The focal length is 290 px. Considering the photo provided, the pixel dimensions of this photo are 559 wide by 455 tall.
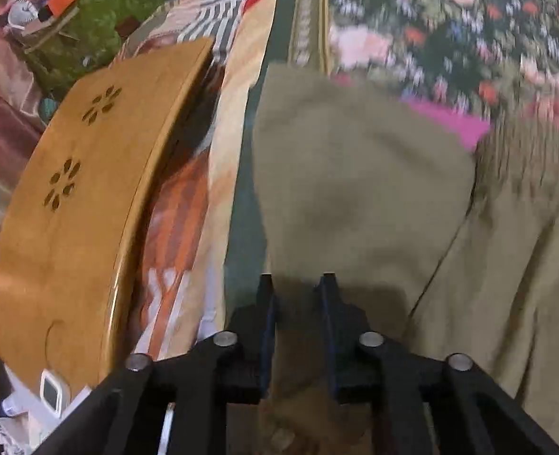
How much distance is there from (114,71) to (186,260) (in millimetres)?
375

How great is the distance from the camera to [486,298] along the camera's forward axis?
98mm

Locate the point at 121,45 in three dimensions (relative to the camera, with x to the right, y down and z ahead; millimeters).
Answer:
(-603, -655, 805)

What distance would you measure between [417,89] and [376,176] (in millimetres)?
118

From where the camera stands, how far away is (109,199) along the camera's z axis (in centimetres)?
26.4

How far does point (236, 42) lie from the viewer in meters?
0.290

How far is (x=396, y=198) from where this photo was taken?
0.128 meters

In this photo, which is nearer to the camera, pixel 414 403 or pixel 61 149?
pixel 414 403

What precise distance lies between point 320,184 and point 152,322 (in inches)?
8.40

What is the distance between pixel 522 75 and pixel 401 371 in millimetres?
331

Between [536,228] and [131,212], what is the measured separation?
302mm

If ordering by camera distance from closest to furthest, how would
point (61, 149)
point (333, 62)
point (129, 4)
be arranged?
point (333, 62)
point (61, 149)
point (129, 4)

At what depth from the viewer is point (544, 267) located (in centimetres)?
8.5

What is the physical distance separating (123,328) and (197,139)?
0.227 meters

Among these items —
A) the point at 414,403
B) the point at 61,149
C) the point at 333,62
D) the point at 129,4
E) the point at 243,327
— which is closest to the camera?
the point at 414,403

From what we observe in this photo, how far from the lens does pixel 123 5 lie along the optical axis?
0.738 metres

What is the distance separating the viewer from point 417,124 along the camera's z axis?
0.138 m

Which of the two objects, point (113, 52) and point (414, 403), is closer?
point (414, 403)

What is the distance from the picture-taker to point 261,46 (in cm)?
25.0

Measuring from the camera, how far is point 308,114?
5.02 inches

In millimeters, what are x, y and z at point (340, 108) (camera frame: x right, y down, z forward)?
(29, -57, 130)

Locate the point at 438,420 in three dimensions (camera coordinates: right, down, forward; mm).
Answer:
(42, 54, 58)

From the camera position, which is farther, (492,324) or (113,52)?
(113,52)
